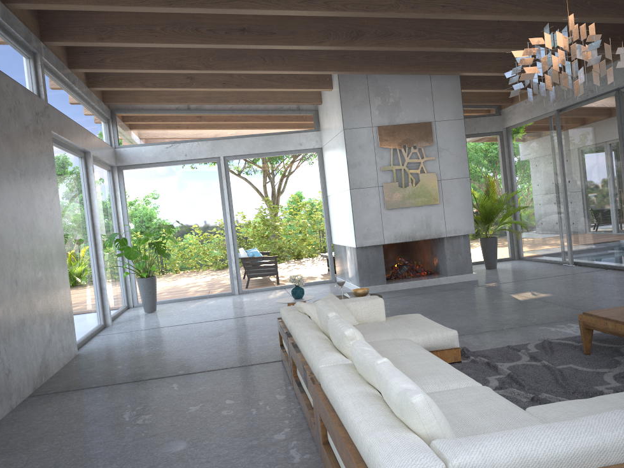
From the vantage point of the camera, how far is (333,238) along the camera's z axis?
434 inches

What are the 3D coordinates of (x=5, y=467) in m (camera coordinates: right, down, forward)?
(-1.88, 1.43, 3.45)

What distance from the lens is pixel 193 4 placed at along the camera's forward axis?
5.81 m

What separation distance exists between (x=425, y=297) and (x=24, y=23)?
6116 millimetres

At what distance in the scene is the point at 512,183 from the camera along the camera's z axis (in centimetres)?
1169

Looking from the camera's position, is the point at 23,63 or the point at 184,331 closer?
the point at 23,63

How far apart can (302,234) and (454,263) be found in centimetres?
311

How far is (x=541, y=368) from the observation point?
427 centimetres

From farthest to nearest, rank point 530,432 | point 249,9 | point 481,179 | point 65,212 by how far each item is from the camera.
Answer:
point 481,179
point 65,212
point 249,9
point 530,432

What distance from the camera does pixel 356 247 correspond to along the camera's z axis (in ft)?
29.9

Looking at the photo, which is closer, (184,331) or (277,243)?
(184,331)

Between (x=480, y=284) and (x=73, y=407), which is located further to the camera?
(x=480, y=284)

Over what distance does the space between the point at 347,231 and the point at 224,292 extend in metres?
2.93

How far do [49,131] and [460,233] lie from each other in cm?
631

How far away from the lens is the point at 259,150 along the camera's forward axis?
11.0m

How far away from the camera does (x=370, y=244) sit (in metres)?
9.15

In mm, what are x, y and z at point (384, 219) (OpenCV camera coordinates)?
(1175, -228, 9188)

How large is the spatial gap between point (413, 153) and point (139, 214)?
5.24 metres

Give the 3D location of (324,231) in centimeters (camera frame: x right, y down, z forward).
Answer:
(25, -5, 1122)

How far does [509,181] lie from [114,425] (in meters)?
9.77

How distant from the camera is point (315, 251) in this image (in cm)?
1121

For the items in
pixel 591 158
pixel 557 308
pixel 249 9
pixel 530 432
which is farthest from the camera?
pixel 591 158

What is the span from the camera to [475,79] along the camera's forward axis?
32.4 feet
